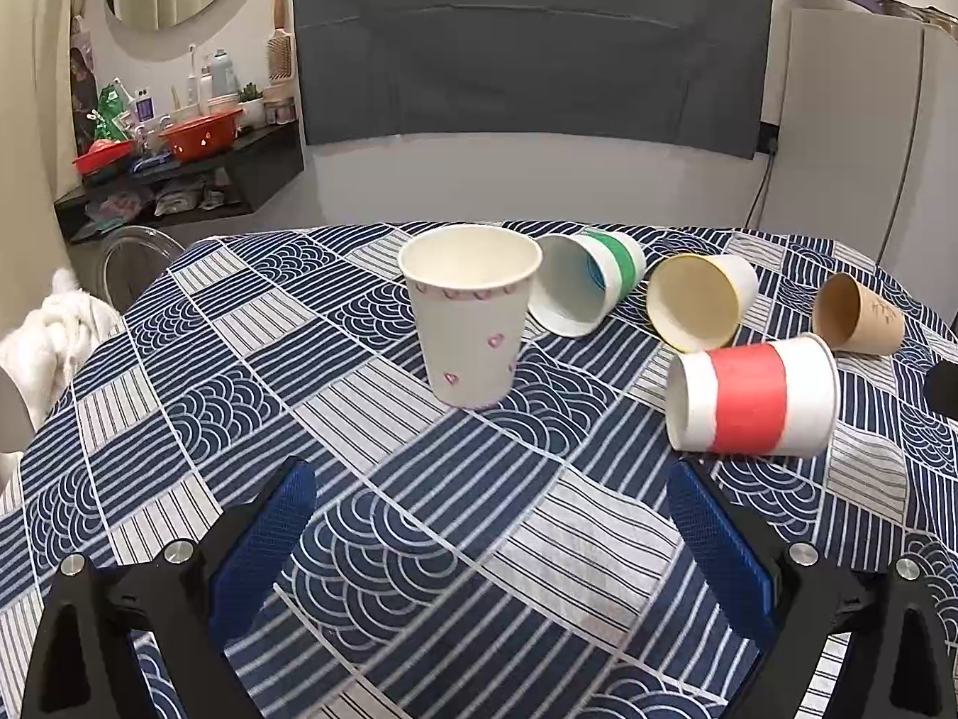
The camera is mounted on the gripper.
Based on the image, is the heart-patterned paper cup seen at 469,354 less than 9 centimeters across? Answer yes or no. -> Yes.
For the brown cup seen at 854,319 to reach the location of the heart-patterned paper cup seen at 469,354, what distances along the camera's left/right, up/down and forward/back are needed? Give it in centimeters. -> 32.9 centimeters left, 2.4 centimeters down, 5.7 centimeters back.
